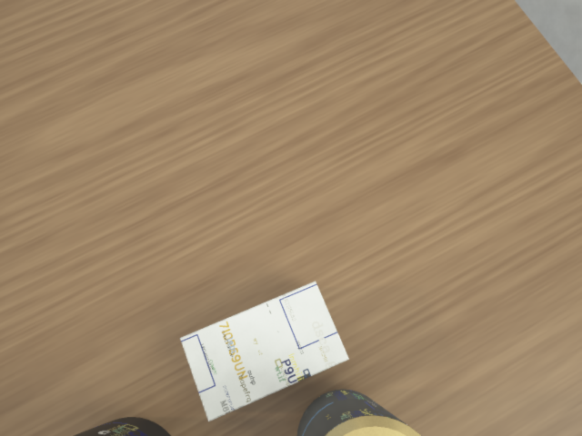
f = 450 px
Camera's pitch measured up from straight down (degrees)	15
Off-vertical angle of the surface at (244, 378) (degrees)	90
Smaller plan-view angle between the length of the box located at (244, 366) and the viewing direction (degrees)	66
